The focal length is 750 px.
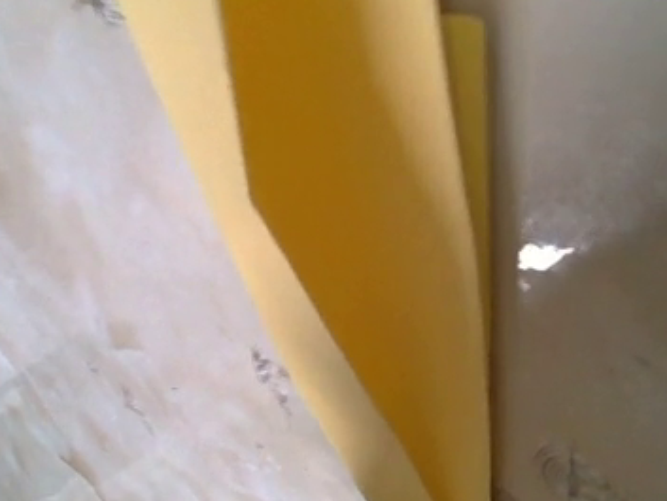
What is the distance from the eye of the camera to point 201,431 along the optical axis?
0.428 ft

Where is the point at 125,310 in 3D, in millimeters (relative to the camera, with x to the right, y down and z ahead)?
(-37, 11, 133)

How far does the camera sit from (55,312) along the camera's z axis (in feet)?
0.53

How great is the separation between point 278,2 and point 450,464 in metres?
0.05

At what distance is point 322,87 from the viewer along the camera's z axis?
0.216 ft

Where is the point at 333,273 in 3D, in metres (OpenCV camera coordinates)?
(0.000, 0.002, 0.073)

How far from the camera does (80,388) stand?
17.0 cm

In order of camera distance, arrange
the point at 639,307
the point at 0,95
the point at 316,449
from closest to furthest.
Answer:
the point at 639,307 < the point at 316,449 < the point at 0,95

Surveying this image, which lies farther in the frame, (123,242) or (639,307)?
(123,242)

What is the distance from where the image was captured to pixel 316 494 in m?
0.11

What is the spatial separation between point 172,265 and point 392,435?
5.0 centimetres

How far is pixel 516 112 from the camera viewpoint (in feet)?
0.20

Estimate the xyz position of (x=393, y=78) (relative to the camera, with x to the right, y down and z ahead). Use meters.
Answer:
(0.005, -0.014, 0.063)

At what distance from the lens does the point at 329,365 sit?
0.265ft

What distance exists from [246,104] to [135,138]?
0.04 m

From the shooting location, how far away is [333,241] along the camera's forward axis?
0.07 metres

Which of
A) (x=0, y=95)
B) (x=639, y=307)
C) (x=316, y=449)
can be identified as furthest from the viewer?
(x=0, y=95)

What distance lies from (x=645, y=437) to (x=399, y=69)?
0.124 feet

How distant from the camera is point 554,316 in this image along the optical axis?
65 millimetres

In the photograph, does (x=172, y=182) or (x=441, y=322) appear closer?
(x=441, y=322)

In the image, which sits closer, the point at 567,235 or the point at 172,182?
the point at 567,235
